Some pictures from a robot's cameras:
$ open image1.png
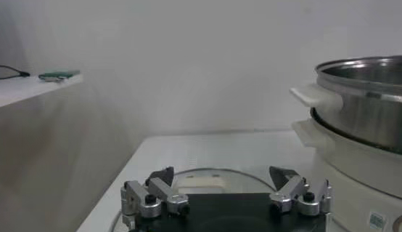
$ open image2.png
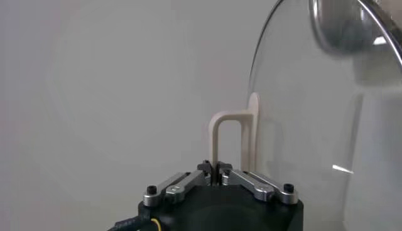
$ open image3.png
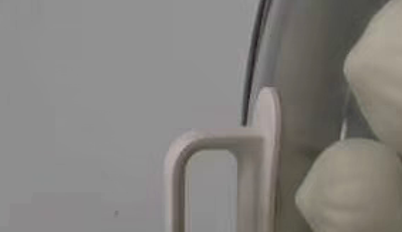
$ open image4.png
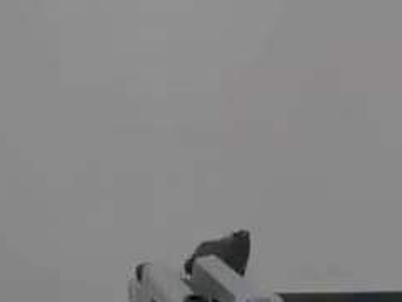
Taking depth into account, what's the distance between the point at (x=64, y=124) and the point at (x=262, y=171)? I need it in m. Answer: 0.217 m
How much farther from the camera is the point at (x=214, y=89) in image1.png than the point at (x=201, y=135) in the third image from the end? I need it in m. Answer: 0.118 m
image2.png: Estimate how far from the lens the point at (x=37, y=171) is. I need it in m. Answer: 0.593 m
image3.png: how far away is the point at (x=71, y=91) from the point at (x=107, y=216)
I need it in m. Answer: 0.146 m
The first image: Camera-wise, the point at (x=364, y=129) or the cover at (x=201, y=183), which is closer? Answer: the point at (x=364, y=129)
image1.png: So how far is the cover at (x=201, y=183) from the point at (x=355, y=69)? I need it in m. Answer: 0.349 m
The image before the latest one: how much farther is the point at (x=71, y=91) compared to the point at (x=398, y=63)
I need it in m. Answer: 0.310 m
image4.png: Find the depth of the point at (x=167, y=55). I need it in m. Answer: 0.602 m
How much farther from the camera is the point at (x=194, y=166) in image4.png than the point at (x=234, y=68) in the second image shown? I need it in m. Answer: 0.082 m
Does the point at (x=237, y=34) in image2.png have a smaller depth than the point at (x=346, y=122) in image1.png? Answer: no
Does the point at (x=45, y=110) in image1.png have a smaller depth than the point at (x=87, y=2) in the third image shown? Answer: no
